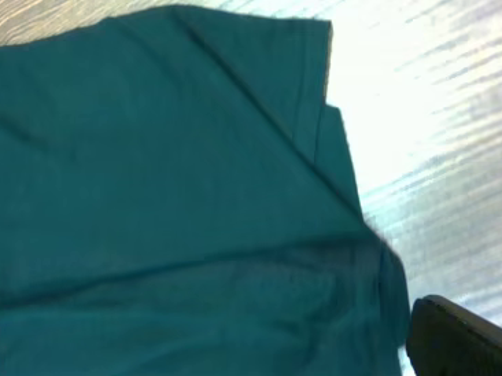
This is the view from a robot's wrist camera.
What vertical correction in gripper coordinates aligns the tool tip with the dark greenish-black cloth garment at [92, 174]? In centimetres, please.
11.4 centimetres down
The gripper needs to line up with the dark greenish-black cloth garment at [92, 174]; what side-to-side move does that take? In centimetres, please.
10.0 centimetres to the left
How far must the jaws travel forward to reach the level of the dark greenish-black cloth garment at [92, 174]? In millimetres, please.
288 millimetres
